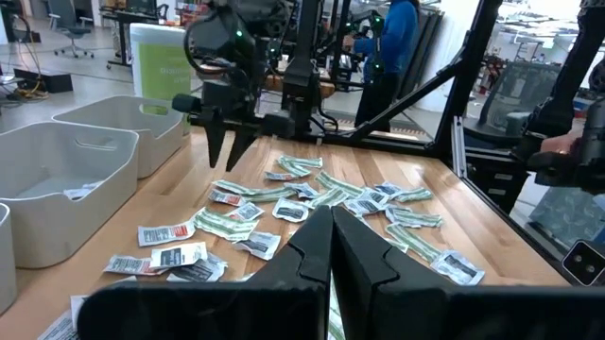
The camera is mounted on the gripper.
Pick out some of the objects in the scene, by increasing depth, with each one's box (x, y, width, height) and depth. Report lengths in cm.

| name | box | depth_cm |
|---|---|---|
| small white packet | [70, 295, 19, 35] | 26.0 |
| small white packet | [104, 255, 61, 21] | 30.8 |
| small white packet | [166, 252, 62, 30] | 31.7 |
| small white packet | [150, 242, 58, 27] | 32.9 |
| small white packet | [138, 221, 58, 25] | 36.1 |
| small white packet | [233, 231, 48, 30] | 36.6 |
| small white packet | [430, 250, 55, 36] | 38.4 |
| small white packet | [224, 202, 41, 20] | 43.0 |
| small white packet | [272, 197, 37, 26] | 44.5 |
| small white packet | [209, 189, 37, 18] | 45.5 |
| small white packet | [344, 199, 40, 16] | 48.3 |
| small white packet | [284, 182, 36, 17] | 51.1 |
| small white packet | [356, 188, 33, 18] | 52.0 |
| small white packet | [265, 172, 33, 9] | 54.1 |
| small white packet | [375, 181, 30, 18] | 55.5 |
| white green container | [130, 24, 62, 90] | 59.5 |

